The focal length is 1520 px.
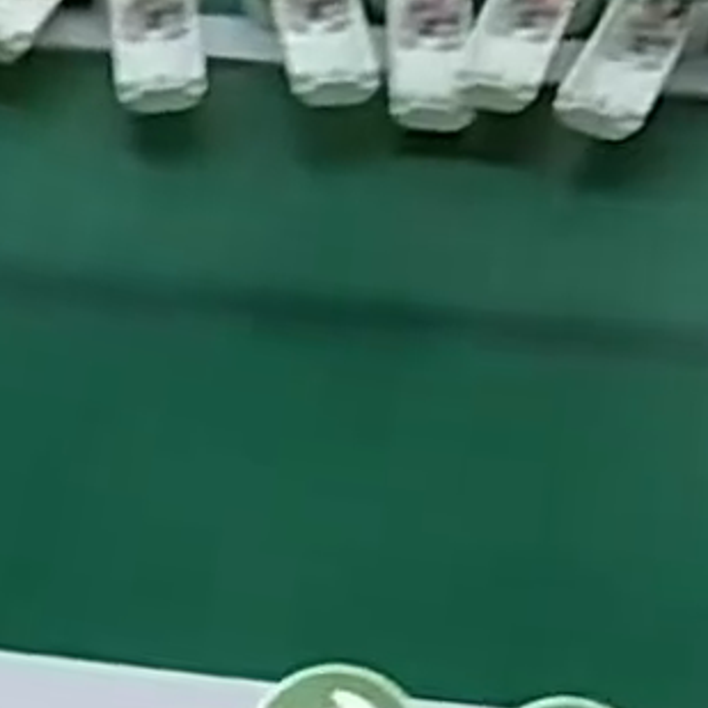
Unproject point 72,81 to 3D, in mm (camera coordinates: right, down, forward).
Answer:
(-151, -146, 816)

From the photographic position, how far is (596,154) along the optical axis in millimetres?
811

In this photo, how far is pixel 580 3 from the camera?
789mm

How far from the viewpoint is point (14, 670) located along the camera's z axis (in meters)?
0.526

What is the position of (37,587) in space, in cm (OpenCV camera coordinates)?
(-21.3, 15.7, 103.2)

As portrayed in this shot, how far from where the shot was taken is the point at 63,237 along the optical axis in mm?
928

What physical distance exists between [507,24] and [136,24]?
0.640 ft

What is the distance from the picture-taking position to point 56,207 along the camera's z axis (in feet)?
2.936

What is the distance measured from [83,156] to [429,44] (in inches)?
8.18

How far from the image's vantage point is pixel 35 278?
0.948 metres

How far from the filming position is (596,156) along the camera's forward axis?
81.2 centimetres

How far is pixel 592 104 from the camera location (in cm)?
72.3

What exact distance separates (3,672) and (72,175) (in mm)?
407

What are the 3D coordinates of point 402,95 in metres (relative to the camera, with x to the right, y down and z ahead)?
(0.024, -0.127, 0.744)

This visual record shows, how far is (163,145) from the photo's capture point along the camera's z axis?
83.0 cm

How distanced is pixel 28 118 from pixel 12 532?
12.41 inches
